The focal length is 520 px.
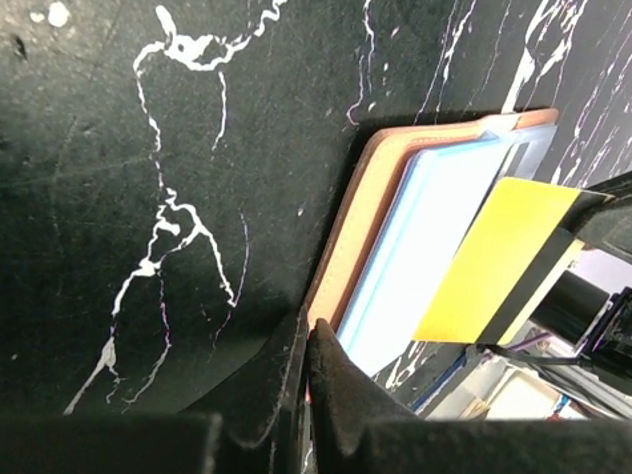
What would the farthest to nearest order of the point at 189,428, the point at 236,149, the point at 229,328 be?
the point at 229,328 → the point at 236,149 → the point at 189,428

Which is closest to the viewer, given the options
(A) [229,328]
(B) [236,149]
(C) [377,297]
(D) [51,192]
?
(D) [51,192]

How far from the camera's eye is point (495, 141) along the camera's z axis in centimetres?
17.2

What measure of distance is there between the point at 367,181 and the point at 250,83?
48 mm

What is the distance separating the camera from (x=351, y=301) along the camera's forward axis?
0.506 feet

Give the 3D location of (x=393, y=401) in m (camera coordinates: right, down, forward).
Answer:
(0.013, 0.027, 0.084)

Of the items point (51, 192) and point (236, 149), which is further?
point (236, 149)

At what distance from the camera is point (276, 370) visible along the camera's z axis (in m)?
0.097

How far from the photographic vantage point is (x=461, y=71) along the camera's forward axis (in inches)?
5.86

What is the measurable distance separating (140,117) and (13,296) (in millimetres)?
32

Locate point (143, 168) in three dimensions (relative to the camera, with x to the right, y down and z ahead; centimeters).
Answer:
(-2.7, -1.1, 8.1)

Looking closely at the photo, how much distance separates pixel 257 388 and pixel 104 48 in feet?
0.187

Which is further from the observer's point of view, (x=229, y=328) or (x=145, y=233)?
(x=229, y=328)

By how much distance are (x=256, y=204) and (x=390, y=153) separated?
0.040 meters

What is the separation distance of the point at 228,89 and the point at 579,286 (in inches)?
18.94

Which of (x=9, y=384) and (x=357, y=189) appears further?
(x=357, y=189)

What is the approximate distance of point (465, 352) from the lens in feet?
1.416

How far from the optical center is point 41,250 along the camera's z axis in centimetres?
7.4

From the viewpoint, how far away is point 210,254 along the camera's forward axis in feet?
0.344

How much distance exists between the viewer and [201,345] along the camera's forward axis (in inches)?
4.69

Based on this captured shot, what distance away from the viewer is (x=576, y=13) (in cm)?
19.9

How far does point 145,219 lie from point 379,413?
49 millimetres

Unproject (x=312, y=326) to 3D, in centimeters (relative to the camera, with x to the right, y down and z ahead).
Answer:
(-0.1, 2.6, 14.8)
